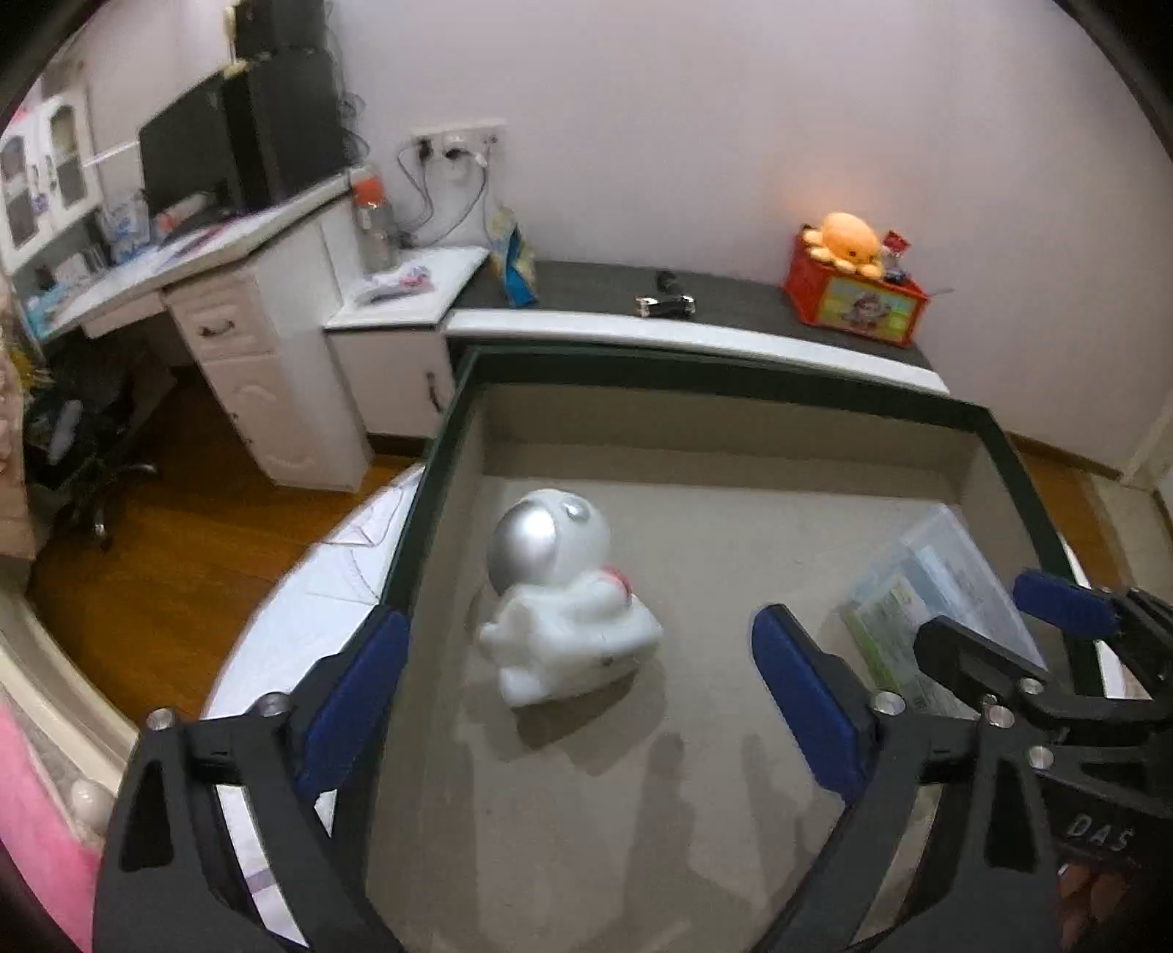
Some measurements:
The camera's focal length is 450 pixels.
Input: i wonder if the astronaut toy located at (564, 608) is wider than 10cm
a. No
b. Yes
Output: a.
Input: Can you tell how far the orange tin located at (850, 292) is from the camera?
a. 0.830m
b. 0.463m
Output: a.
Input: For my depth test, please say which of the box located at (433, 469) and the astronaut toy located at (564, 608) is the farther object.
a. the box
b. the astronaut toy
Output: a.
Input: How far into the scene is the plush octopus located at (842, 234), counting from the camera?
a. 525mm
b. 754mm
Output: b.
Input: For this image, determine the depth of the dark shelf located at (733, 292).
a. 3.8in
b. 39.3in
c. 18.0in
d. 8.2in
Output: b.
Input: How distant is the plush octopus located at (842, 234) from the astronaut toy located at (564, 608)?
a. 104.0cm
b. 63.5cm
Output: a.
